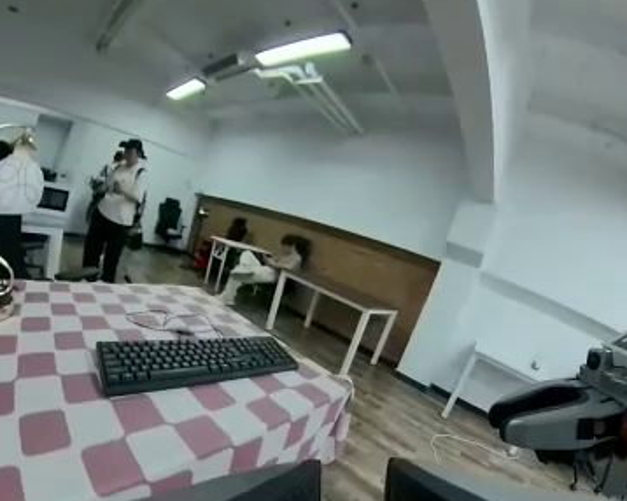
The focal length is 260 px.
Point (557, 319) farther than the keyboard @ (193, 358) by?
Around 1.46 meters, I think.
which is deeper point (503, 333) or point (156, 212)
Point (156, 212).
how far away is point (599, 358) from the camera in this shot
Point (599, 358) sits about 0.14 meters away.
